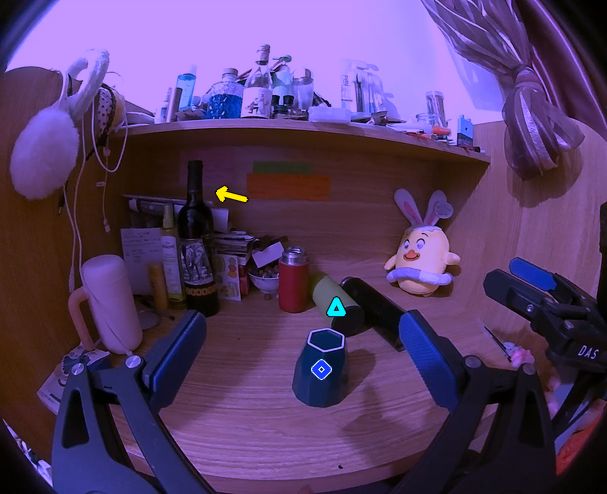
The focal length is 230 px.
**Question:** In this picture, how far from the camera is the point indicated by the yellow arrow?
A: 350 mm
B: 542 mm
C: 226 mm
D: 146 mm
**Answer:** B

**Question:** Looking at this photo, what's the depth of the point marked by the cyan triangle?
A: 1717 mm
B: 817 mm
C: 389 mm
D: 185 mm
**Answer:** C

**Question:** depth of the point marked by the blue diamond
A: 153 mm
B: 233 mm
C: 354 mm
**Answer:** B

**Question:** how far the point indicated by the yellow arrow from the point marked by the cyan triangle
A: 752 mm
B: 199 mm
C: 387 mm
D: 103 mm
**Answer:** C

